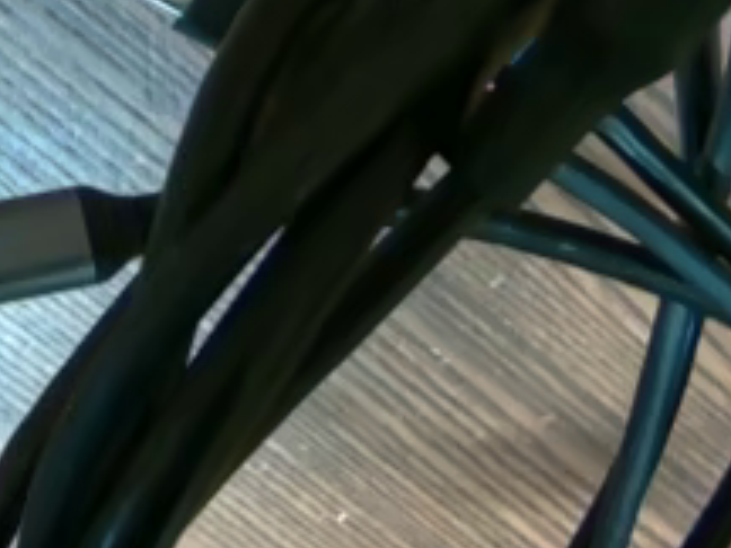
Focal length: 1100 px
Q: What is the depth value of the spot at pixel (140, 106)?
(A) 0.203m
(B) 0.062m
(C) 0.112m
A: (A)
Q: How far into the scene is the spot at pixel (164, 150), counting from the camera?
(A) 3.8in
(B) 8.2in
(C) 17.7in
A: (B)
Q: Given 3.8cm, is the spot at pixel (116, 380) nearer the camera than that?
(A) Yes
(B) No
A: (B)
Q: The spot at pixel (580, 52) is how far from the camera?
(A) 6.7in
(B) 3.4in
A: (B)
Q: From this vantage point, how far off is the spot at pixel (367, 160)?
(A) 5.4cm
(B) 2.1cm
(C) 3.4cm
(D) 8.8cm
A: (D)
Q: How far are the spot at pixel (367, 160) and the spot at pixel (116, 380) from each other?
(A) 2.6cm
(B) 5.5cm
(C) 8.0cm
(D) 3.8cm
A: (A)
